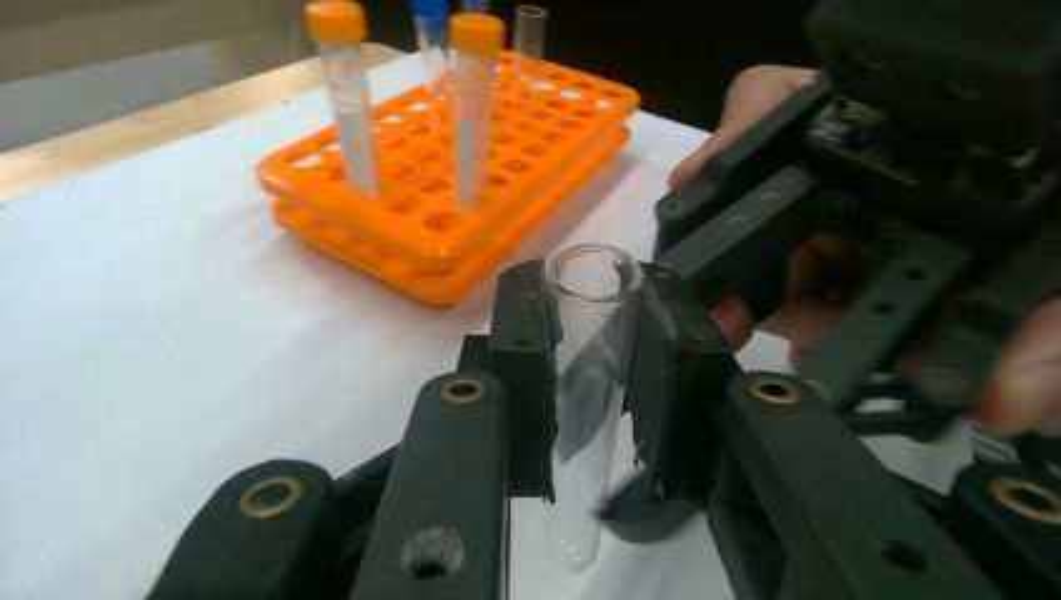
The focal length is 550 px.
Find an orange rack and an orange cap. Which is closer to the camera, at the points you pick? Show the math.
Orange rack: at (429, 243), depth ≈ 23.9 cm
Orange cap: at (476, 31), depth ≈ 21.4 cm
Compare the depths: 21.4 < 23.9
Answer: orange cap
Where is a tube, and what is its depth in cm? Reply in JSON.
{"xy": [594, 276], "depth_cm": 10.5}
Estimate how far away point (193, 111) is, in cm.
45.2
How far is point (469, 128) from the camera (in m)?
0.238
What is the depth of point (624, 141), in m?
0.397
